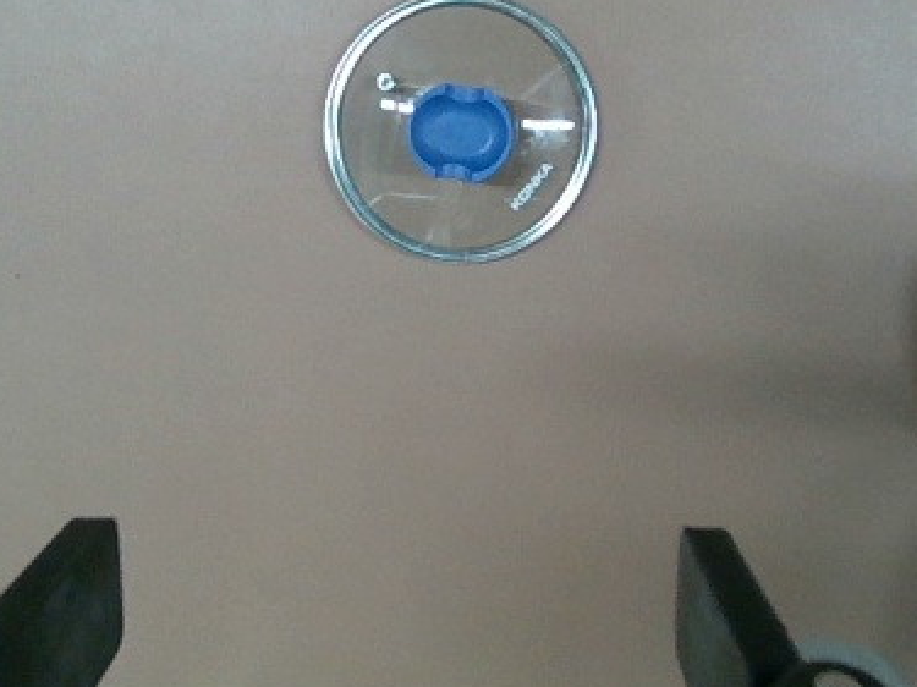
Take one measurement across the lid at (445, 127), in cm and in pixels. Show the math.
True size ≈ 17.2 cm
Opposite edges: (326, 127), (595, 127)
Size in the image = 595 - 326 = 269 px
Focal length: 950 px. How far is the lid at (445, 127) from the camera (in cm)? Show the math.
Depth = focal length · true size / size in the image = 950 · 17.2 / 269 = 60.7 cm
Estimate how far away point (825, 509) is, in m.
0.641
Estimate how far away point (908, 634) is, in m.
0.652
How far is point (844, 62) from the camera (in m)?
0.601
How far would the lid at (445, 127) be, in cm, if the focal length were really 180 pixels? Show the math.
Depth = focal length · true size / size in the image = 180 · 17.2 / 269 = 11.5 cm
